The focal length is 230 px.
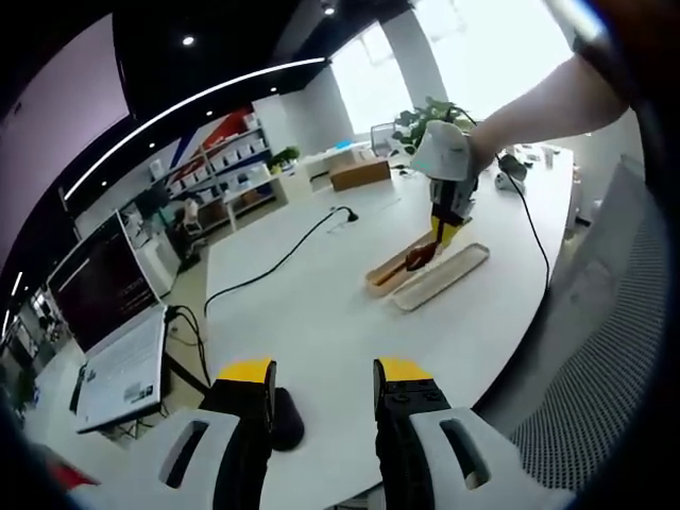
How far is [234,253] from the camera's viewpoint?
2.829 feet

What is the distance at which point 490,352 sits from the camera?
23.5cm

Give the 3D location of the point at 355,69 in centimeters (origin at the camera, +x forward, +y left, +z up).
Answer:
(294.8, -41.2, 333.3)

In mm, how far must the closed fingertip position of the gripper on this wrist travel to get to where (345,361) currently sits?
221

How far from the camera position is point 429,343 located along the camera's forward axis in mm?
292

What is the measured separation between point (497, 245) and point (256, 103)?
18.833ft

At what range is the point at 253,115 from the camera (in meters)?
4.36

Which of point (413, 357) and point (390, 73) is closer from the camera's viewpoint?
point (413, 357)

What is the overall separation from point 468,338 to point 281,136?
560.3 cm

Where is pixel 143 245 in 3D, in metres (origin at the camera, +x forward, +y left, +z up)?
(2.639, 2.978, 0.184)

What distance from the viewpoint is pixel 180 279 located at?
3.05 m

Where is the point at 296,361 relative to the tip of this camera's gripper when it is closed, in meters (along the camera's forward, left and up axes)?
(0.217, 0.056, -0.121)

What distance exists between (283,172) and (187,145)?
11.421ft

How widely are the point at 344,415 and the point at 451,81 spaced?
10.399 ft

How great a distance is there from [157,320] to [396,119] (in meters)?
1.25

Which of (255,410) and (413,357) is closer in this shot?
(255,410)

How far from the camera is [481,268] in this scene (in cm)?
37.0

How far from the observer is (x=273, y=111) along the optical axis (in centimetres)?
446.0

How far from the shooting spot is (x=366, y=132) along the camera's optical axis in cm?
370.2

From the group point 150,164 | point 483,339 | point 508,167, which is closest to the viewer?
point 483,339

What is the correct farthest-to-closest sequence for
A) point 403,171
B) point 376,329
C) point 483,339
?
point 403,171 → point 376,329 → point 483,339

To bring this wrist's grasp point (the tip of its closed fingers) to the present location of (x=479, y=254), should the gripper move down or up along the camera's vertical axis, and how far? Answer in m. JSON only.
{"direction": "up", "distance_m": 0.057}

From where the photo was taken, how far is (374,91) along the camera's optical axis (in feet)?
9.80

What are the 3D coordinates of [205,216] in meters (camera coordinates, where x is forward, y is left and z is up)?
(4.512, 2.890, 0.944)

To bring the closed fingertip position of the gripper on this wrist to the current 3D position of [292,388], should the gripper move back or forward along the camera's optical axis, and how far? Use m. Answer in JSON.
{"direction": "forward", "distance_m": 0.174}

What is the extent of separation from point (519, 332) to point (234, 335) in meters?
0.54
